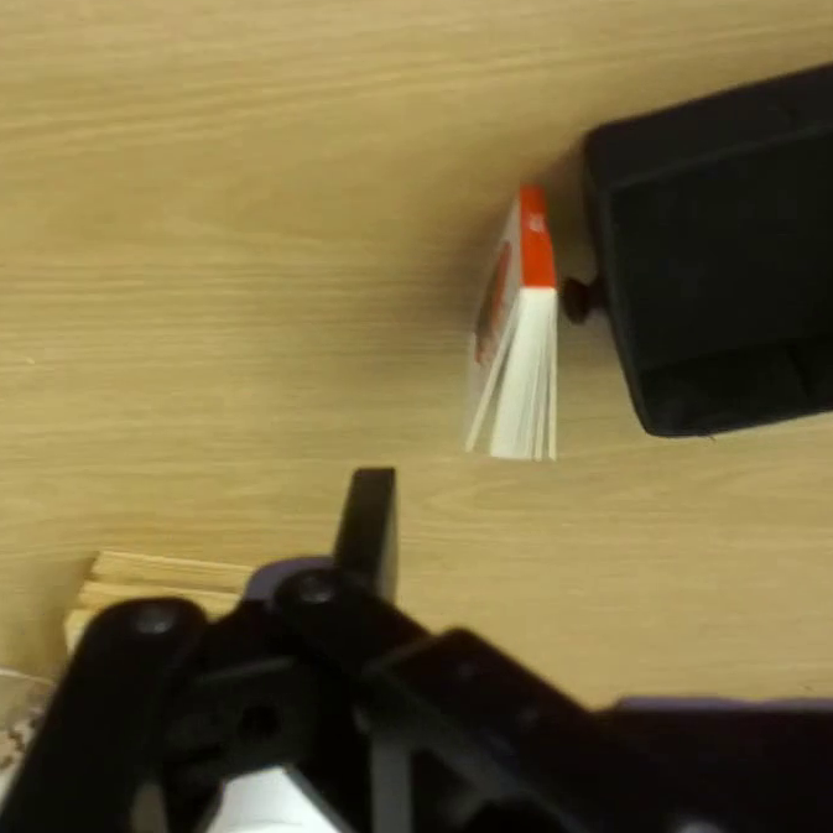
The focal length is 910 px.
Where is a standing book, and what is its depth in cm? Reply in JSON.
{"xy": [526, 327], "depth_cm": 36.9}
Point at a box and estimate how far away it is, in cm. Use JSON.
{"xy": [801, 114], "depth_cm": 37.0}
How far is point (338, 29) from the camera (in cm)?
39.7
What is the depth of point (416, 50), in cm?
40.2
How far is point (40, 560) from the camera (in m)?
0.587
